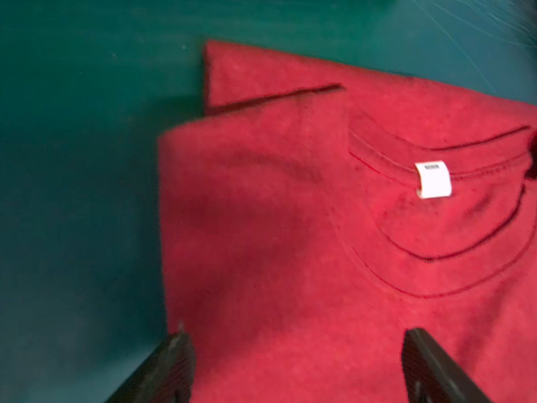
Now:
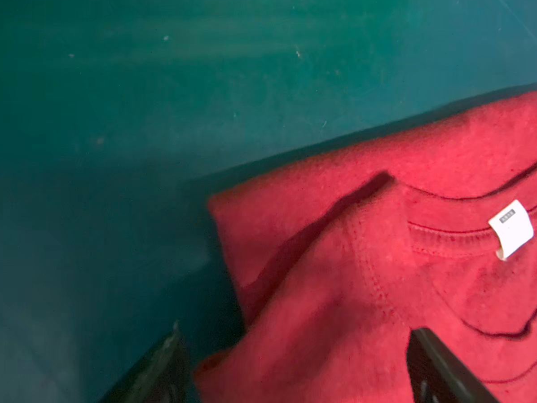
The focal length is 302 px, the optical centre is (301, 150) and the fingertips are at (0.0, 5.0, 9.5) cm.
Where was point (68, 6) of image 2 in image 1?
[112, 19]
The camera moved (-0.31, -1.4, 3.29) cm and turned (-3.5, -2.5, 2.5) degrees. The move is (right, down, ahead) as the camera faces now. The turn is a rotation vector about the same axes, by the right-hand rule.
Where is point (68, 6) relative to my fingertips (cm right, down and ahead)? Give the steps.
Same point in image 1: (112, 19)
Lens distortion: small
With the camera's turn undone = (112, 19) rotated by (3.5, 2.5, -2.5) degrees = (119, 9)
Shift in x = 119 − 68 = 51 px
Pixels from centre = 119 − 301 = -182 px
Depth = (focal length × move right − pixels from centre × move ahead) / shift = (302 × (-0.31) − (-182) × 3.29) / 51 = (-93.62 − (-598.78)) / 51 = 505.16 / 51 = 9.9 cm
Right of the camera ≈ -7.7 cm
Down from the camera ≈ -4.4 cm
From the fingertips = (right, down, depth) − fingertips = (-7.7, -4.4, 9.9) − (0.0, 5.0, 9.5) = (-7.7, -9.4, 0.4) cm
Between the fingers? no
